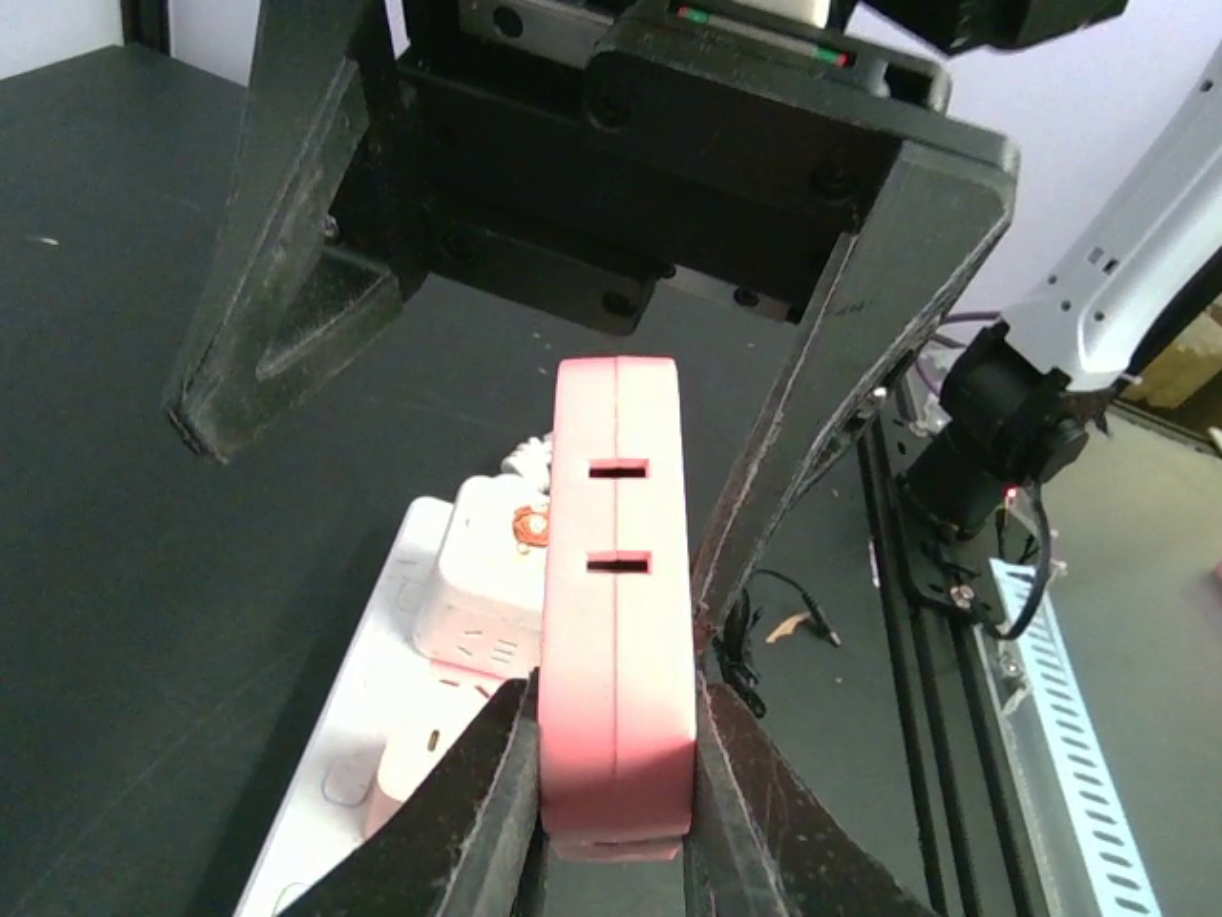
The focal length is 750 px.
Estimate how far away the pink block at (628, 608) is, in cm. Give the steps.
True span ≈ 1.6 cm
Edges: (545, 608), (690, 608)
Span in pixels = 690 − 545 = 145 px
Depth = focal length × true span / span in pixels = 750 × 1.6 / 145 = 8.3 cm
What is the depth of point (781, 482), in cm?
10.4
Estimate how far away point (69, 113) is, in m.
0.557
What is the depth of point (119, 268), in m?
0.456
